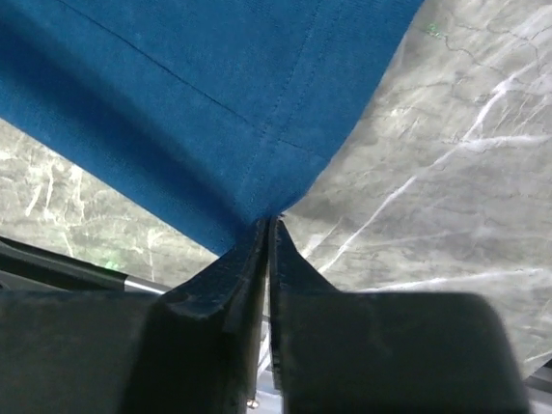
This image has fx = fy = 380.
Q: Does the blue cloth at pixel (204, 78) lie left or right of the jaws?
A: left
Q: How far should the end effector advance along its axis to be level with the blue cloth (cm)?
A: 3.6 cm
